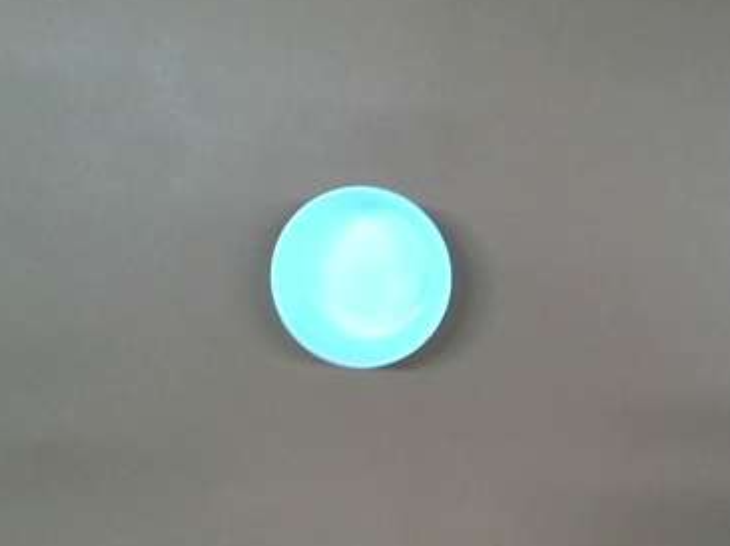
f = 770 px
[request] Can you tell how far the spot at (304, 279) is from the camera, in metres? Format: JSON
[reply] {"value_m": 0.553}
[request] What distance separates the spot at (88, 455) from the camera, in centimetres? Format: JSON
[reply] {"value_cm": 60.1}
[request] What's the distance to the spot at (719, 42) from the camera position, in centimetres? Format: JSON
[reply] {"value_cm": 51.7}
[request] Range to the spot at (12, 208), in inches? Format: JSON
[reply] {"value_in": 23.6}
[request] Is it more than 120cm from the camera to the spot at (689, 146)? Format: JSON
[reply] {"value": false}
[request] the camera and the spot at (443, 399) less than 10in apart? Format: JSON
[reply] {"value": false}
